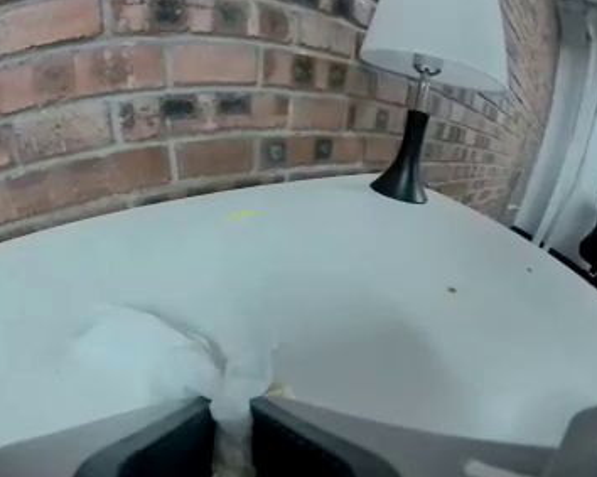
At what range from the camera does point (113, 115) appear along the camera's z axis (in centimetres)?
22.4

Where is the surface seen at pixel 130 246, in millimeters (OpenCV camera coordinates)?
(-154, 5, 204)

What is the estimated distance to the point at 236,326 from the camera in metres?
0.150

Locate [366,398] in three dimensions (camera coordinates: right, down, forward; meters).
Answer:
(0.040, 0.082, 0.124)

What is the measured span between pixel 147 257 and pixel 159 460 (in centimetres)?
17.6

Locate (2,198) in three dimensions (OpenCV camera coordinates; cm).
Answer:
(-31.8, -6.0, 16.3)

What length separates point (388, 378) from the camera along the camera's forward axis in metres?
0.137

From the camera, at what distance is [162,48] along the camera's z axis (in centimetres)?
22.8

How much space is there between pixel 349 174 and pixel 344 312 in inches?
15.47

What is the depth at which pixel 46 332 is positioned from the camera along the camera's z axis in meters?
0.105

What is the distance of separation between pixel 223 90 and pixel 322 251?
236 millimetres

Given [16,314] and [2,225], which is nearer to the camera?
[16,314]

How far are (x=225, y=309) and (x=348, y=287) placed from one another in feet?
0.321

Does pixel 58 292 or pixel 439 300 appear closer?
pixel 58 292

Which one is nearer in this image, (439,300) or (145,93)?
(439,300)

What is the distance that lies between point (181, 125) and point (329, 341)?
0.948ft

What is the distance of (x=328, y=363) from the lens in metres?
0.139

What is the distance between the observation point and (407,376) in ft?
0.458

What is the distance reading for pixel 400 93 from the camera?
0.518 m

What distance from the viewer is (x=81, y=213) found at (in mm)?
238

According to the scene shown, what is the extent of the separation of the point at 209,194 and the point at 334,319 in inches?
9.65
